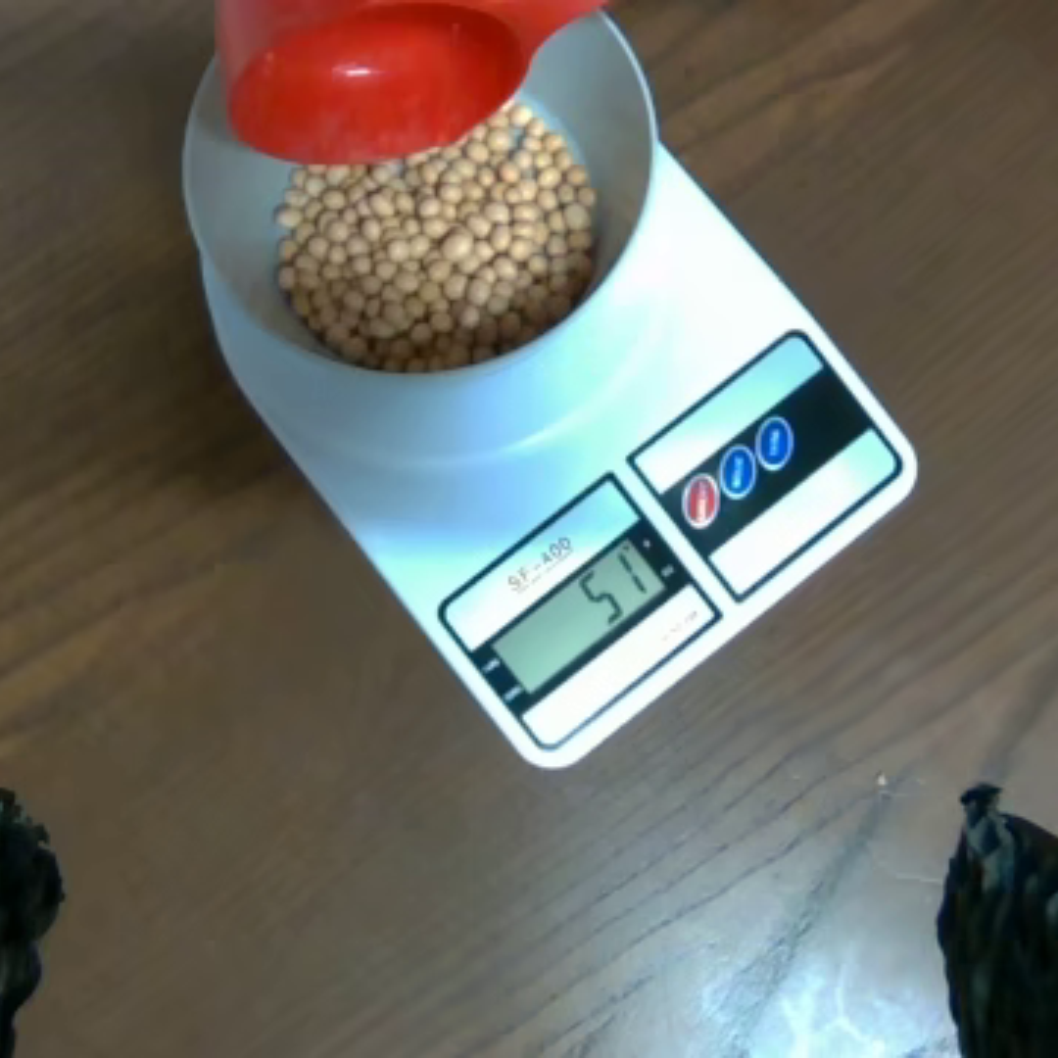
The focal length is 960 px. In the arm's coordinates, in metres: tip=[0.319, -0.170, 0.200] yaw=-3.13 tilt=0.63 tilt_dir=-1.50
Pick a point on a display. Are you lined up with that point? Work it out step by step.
Display: at (592, 606)
Where the gripper would land, going straight down: (525, 757)
Offset right in the image ≈ 0.020 m
Offset up in the image ≈ 0.044 m
Image right, in the arm's axes = (cos(yaw), sin(yaw)) = (cos(-3.13), sin(-3.13)) = (-1.000, -0.012)
Image up, in the arm's axes = (-sin(yaw), cos(yaw)) = (0.012, -1.000)
Move = offset right × image right + offset up × image up = 0.020 × (-1.000, -0.012) + 0.044 × (0.012, -1.000) = (-0.019, -0.044) m
New position = tip + move = (0.319, -0.170) + (-0.019, -0.044) = (0.300, -0.214) m
Length of the move = √((-0.019)² + (-0.044)²) = 0.048 m
Lined up (within 0.02 m)? 0.048 ≥ 0.02, so no
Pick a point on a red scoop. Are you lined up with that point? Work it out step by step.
Red scoop: at (362, 77)
Where the gripper would land, going straight down: (525, 757)
Offset right in the image ≈ -0.033 m
Offset up in the image ≈ 0.145 m
Image right, in the arm's axes = (cos(yaw), sin(yaw)) = (cos(-3.13), sin(-3.13)) = (-1.000, -0.012)
Image up, in the arm's axes = (-sin(yaw), cos(yaw)) = (0.012, -1.000)
Move = offset right × image right + offset up × image up = -0.033 × (-1.000, -0.012) + 0.145 × (0.012, -1.000) = (0.035, -0.145) m
New position = tip + move = (0.319, -0.170) + (0.035, -0.145) = (0.354, -0.315) m
Length of the move = √(0.035² + (-0.145)²) = 0.149 m
Lined up (within 0.02 m)? 0.149 ≥ 0.02, so no
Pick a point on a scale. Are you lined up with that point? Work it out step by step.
Scale: at (592, 489)
Where the gripper would land, going straight down: (525, 757)
Offset right in the image ≈ 0.019 m
Offset up in the image ≈ 0.079 m
Image right, in the arm's axes = (cos(yaw), sin(yaw)) = (cos(-3.13), sin(-3.13)) = (-1.000, -0.012)
Image up, in the arm's axes = (-sin(yaw), cos(yaw)) = (0.012, -1.000)
Move = offset right × image right + offset up × image up = 0.019 × (-1.000, -0.012) + 0.079 × (0.012, -1.000) = (-0.018, -0.079) m
New position = tip + move = (0.319, -0.170) + (-0.018, -0.079) = (0.301, -0.249) m
Length of the move = √((-0.018)² + (-0.079)²) = 0.081 m
Lined up (within 0.02 m)? 0.081 ≥ 0.02, so no
